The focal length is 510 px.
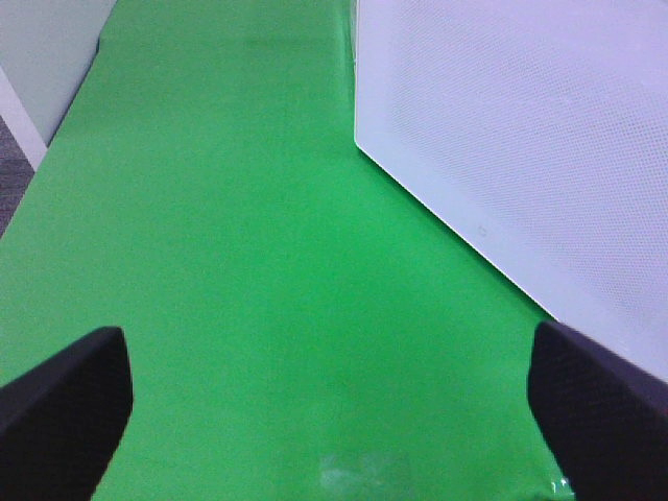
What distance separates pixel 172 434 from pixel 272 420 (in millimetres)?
70

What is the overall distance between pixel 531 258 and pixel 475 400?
11.7 centimetres

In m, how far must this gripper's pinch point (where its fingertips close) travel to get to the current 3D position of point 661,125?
0.246

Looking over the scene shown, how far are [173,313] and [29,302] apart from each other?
12.6 cm

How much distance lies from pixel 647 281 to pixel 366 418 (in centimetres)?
20.5

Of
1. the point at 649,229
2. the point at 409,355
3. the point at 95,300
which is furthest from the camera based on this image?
the point at 95,300

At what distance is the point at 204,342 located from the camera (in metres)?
0.414

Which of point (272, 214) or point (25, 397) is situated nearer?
point (25, 397)

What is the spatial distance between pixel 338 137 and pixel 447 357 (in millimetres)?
288

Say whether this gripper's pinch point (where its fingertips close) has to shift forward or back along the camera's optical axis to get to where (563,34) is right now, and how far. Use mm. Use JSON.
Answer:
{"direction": "forward", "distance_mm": 177}

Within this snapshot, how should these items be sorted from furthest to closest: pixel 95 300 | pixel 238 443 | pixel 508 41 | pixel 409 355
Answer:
pixel 95 300 → pixel 409 355 → pixel 238 443 → pixel 508 41

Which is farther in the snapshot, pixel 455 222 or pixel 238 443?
pixel 455 222

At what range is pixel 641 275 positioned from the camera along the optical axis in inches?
12.79

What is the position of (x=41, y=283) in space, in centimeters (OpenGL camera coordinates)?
(-25.6, -4.9, -45.7)

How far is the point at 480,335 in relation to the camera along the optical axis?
0.411 m

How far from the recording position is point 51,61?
61.7 cm

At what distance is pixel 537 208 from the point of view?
1.230ft

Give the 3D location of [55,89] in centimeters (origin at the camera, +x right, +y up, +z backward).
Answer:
(-33.1, 16.6, -62.4)

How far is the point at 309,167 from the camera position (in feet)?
1.816

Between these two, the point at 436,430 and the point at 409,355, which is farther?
the point at 409,355

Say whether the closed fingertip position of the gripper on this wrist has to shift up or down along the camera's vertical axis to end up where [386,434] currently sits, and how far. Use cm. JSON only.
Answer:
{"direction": "down", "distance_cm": 11.2}

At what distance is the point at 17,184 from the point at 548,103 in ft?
1.854

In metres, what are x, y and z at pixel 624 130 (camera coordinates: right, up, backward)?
(0.164, 0.054, -0.292)

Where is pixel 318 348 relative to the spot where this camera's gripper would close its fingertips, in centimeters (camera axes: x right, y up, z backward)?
(-1.0, -6.3, -28.6)

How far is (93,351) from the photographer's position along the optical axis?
4.04 inches

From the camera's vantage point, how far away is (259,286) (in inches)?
17.69

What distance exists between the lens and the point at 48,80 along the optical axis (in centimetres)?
60.9
